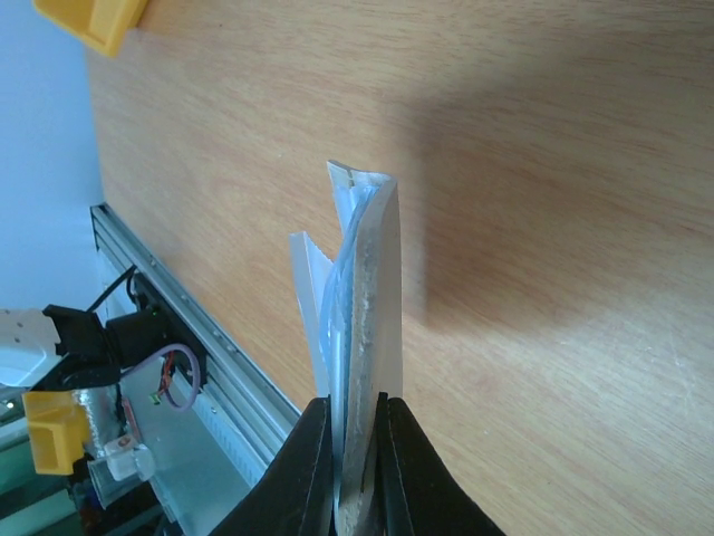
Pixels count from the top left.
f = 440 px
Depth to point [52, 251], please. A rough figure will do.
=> Point [52, 251] sits about 72 centimeters away.
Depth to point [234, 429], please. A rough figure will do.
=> Point [234, 429] sits about 47 centimeters away.
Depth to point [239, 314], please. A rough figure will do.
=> Point [239, 314] sits about 40 centimeters away.
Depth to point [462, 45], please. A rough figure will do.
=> Point [462, 45] sits about 18 centimeters away.
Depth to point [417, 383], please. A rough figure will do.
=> Point [417, 383] sits about 25 centimeters away.
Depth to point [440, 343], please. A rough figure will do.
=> Point [440, 343] sits about 23 centimeters away.
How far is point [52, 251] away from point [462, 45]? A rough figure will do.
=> About 76 centimeters apart.
